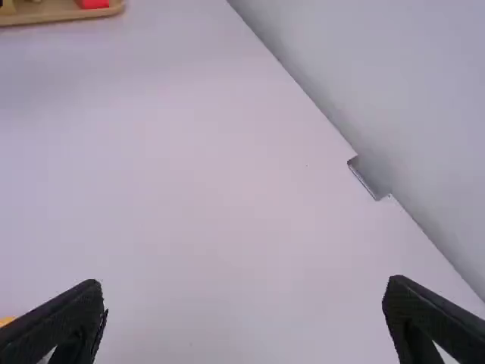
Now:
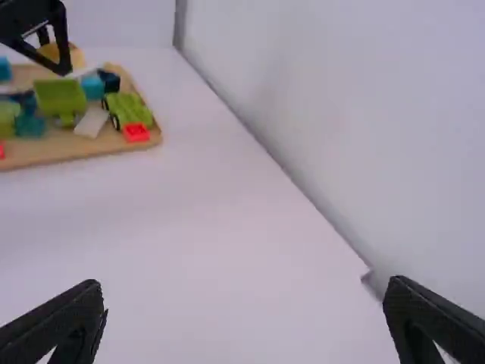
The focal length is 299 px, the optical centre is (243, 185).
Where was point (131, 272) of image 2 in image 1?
[103, 153]
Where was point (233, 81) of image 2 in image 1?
out of view
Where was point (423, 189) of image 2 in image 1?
[424, 59]
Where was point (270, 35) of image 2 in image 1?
out of view
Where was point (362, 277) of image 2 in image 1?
[349, 161]
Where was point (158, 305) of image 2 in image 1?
[136, 186]
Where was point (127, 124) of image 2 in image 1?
out of view
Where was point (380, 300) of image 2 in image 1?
[364, 181]
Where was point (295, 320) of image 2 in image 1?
[280, 198]
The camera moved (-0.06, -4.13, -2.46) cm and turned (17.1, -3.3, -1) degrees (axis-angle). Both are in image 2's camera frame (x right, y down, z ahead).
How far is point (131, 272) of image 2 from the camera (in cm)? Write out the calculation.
Match in image 1: (103, 153)
Lens distortion: small
Without the rotation = (103, 153) rotated by (-17.1, 3.3, 1) degrees = (122, 240)
Disparity in y = 240 - 272 = -32 px
Pixels from centre = 240 - 185 = 55 px
Depth = (focal length · move down - pixels from centre · move ahead) / disparity = (299 · (-4.13) - 55 · (-2.46)) / (-32) = (-1234.87 - (-135.3)) / (-32) = -1099.57 / (-32) = 34.4 cm
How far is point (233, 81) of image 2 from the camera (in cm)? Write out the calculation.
Match in image 1: out of view, so can't triangulate
Depth by eye ≈ 64.6 cm
